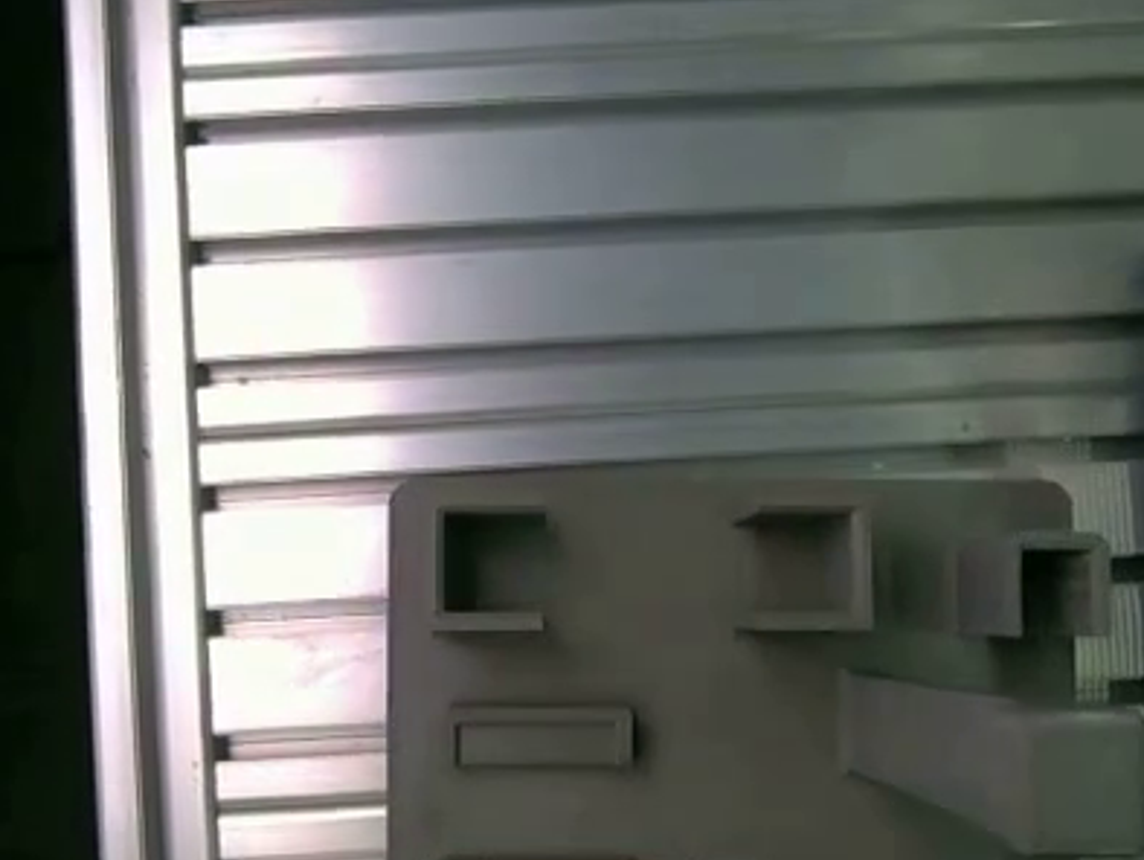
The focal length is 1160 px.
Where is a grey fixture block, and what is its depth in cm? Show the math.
Location: (1049, 777)
Opposite edges: (987, 832), (1004, 700)
Size in the image = √((1004 − 987)² + (832 − 700)²) = 133 px
True size ≈ 2.8 cm
Depth = focal length × true size ÷ size in the image = 1160 × 2.8 ÷ 133 = 24.4 cm
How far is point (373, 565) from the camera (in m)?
0.369
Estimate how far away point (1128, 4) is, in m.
0.380
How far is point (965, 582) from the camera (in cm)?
35.5
